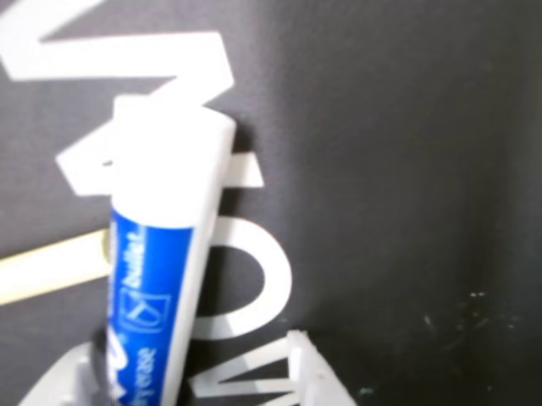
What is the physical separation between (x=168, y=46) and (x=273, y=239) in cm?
4.4

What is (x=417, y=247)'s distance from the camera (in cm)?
7.3

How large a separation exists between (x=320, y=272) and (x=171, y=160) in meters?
0.048

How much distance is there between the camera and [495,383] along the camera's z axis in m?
0.100

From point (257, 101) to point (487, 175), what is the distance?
0.177ft

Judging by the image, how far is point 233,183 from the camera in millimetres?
63

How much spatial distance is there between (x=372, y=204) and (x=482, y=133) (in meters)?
0.027

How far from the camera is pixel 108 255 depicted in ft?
0.206

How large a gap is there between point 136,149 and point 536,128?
0.080 metres

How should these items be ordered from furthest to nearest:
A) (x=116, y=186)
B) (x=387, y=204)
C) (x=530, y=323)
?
(x=530, y=323)
(x=387, y=204)
(x=116, y=186)

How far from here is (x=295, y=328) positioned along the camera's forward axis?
8.2 centimetres

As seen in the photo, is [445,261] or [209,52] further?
[445,261]

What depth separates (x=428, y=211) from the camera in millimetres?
69

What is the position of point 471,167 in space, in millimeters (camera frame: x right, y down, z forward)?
(45, -9, 65)

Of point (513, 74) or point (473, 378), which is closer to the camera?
point (513, 74)

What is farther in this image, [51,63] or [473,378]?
[473,378]

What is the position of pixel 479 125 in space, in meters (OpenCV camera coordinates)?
(0.044, -0.017, 0.061)

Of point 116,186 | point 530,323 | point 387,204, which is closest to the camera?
point 116,186

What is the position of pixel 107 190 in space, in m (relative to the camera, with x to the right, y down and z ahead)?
(-0.034, -0.003, 0.063)

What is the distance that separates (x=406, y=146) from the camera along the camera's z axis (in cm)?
6.2

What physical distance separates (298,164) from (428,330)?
65 mm

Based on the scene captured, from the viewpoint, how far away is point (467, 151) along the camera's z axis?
0.064 meters

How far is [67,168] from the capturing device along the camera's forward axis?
0.197 feet
